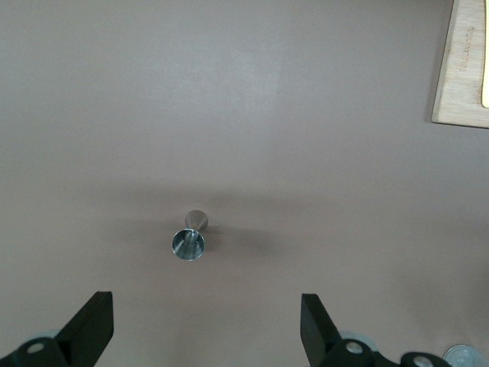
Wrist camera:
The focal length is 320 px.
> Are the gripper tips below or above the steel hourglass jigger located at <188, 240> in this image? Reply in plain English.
The gripper tips appear below the steel hourglass jigger located at <188, 240> in the image.
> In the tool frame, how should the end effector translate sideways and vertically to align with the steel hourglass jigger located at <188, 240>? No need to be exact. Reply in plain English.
The alignment correction needed for the steel hourglass jigger located at <188, 240> in the gripper's own frame is 2in to the left and 2in down.
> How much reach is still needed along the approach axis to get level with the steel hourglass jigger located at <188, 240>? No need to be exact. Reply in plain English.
The steel hourglass jigger located at <188, 240> lies ahead of the gripper tips, along the gripper axis, by 12in.
